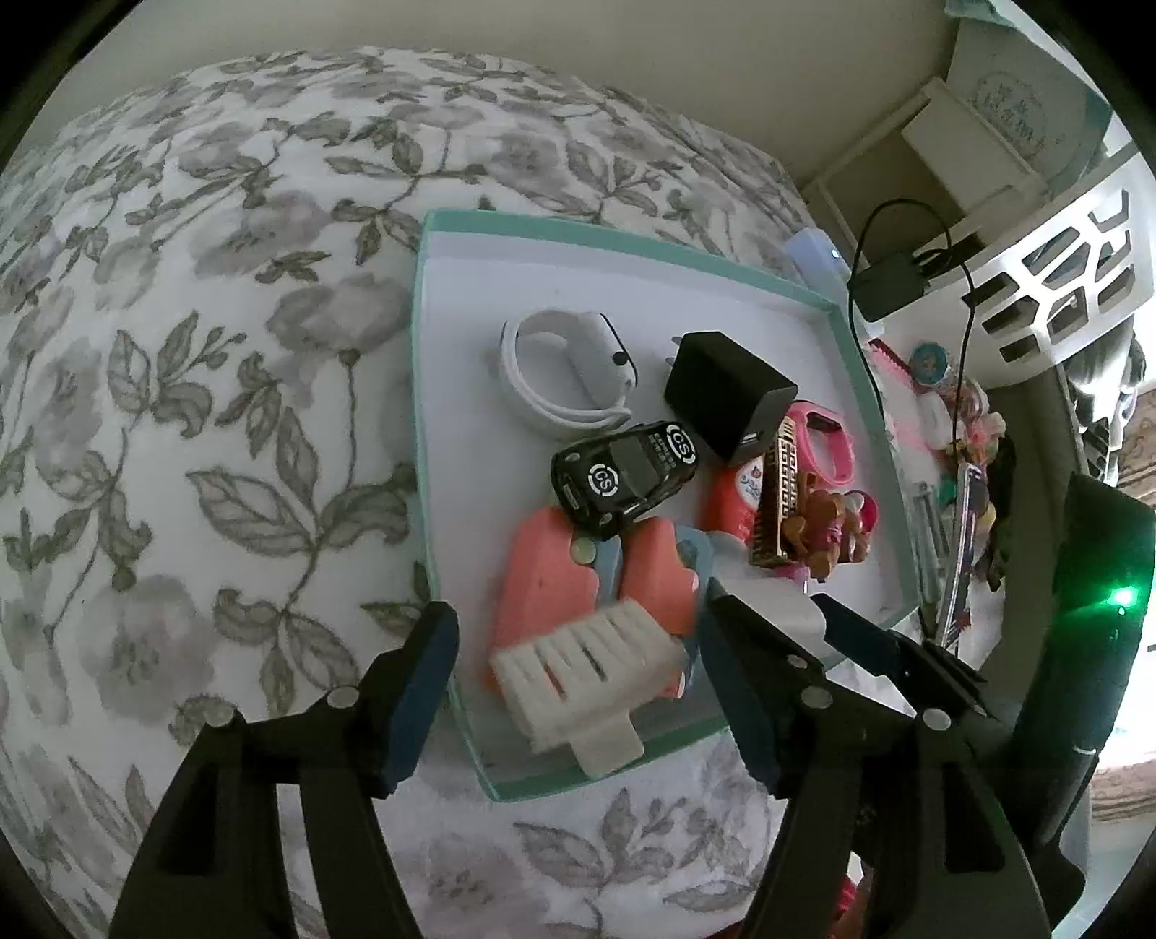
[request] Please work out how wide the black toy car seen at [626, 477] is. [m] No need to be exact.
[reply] 0.03 m
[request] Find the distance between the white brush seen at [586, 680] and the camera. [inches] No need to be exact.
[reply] 5 in
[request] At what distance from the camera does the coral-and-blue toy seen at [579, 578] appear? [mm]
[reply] 152 mm
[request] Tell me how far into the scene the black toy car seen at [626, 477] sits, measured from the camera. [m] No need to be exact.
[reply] 0.15 m
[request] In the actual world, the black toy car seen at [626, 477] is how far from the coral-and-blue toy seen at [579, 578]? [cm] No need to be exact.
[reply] 4 cm
